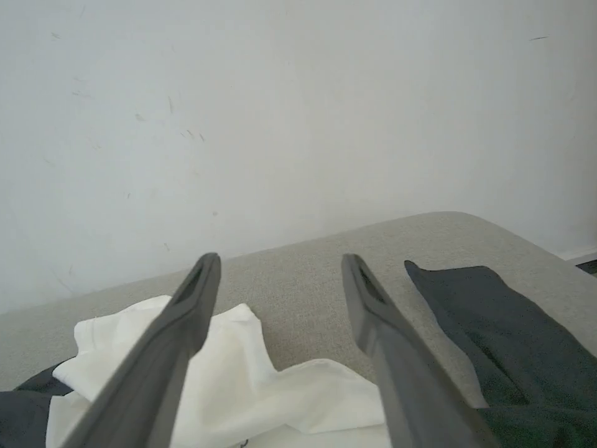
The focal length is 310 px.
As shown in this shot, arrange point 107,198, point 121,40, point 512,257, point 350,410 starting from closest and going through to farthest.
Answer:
point 350,410 < point 512,257 < point 121,40 < point 107,198

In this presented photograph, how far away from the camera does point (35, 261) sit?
2.021ft

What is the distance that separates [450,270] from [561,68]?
531mm

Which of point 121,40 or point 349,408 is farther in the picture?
point 121,40

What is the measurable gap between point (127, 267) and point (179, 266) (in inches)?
4.43

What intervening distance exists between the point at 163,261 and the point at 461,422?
673 millimetres

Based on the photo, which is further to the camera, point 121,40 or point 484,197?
point 484,197

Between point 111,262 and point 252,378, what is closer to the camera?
point 252,378

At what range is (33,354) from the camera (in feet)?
1.189

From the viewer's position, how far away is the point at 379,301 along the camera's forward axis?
0.087 meters

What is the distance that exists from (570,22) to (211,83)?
2.152ft

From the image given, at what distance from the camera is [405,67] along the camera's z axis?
549 millimetres

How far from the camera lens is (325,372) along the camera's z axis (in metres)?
0.227

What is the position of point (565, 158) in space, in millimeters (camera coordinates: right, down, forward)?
(559, -138, 651)

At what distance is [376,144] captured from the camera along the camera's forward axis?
0.598m

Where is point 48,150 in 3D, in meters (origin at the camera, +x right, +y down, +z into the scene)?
(-0.462, -0.135, 0.534)

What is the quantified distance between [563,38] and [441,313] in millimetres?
618

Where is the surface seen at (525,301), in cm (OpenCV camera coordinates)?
(20.5, 7.0, 28.3)

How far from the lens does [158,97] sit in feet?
1.713

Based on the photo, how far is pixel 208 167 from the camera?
579 mm

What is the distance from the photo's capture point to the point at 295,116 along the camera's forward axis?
561mm

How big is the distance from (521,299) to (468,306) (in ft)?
0.155

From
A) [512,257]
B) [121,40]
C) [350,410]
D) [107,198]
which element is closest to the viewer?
[350,410]
